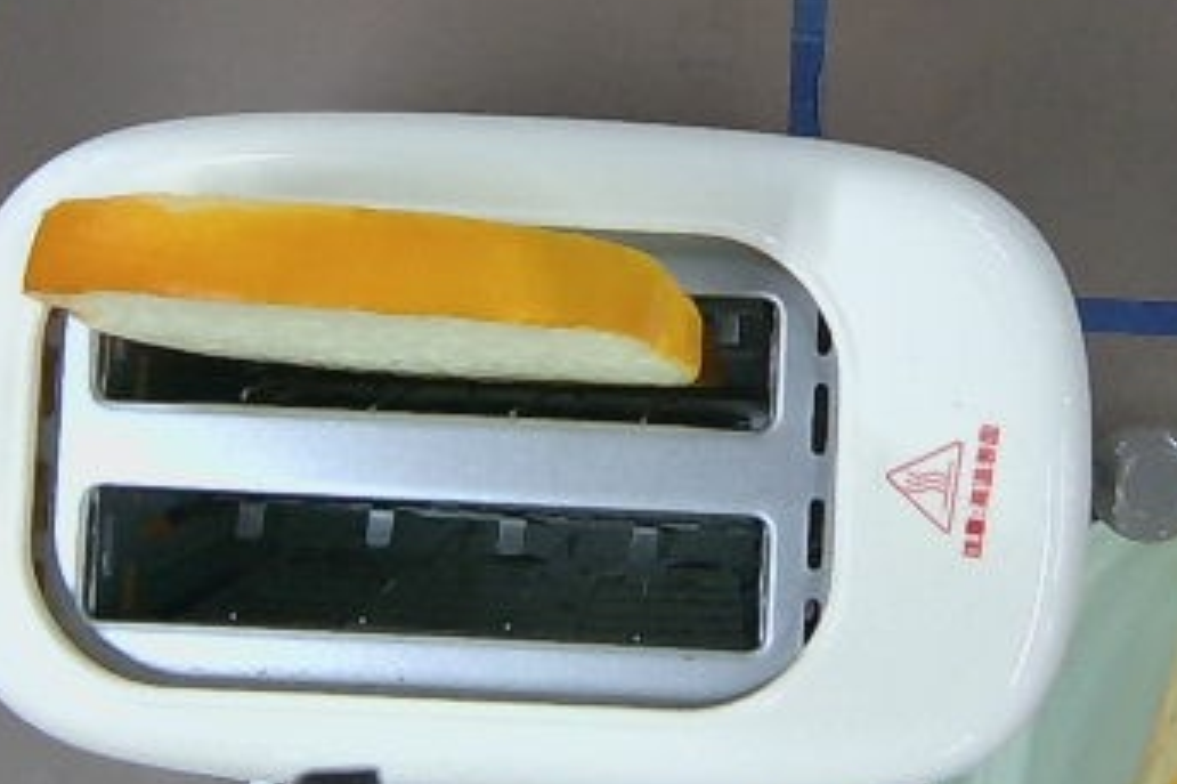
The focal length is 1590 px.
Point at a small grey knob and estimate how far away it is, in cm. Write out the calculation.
Pixel: (1154, 477)
Endpoints: (1149, 426), (1149, 539)
Size in the image = 539 - 426 = 113 px
Physical size ≈ 2.3 cm
Distance from the camera = focal length × physical size / size in the image = 1590 × 2.3 / 113 = 32.4 cm
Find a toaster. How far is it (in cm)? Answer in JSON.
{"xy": [781, 576], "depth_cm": 30.3}
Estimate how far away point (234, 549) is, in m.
0.329
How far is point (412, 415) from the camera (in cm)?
30.8
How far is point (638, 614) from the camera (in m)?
0.312
